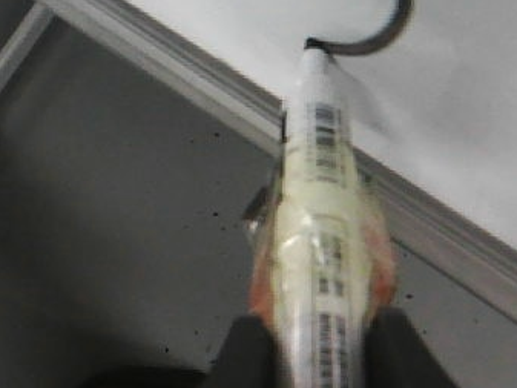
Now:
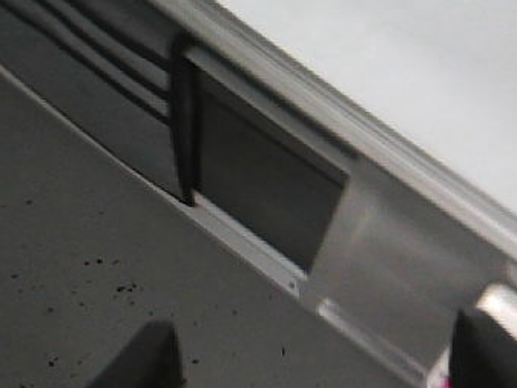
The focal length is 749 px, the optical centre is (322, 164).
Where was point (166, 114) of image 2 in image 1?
hidden
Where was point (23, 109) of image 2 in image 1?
hidden
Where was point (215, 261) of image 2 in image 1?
hidden
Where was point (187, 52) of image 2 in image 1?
hidden
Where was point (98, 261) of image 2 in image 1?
hidden
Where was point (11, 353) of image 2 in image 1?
[223, 293]
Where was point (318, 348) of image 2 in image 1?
out of view
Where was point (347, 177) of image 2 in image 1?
out of view
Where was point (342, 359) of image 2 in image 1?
out of view
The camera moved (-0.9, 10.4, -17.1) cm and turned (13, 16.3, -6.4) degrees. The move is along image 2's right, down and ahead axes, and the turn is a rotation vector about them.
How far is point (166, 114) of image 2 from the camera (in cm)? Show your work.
Same point in image 1: hidden, so can't triangulate
Depth by eye ≈ 55.5 cm
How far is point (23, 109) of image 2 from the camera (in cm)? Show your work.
Same point in image 1: hidden, so can't triangulate
Depth by eye ≈ 122.3 cm
